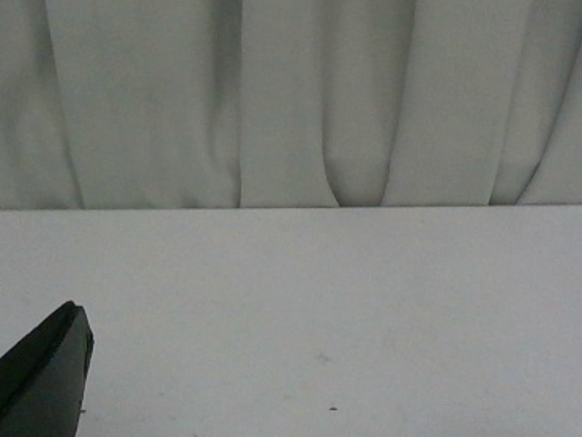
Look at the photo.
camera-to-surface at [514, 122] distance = 20.4 in
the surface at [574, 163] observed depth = 21.2 in
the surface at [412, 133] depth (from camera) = 20.1 in
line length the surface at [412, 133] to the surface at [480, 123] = 2.1 in
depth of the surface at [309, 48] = 18.0 in
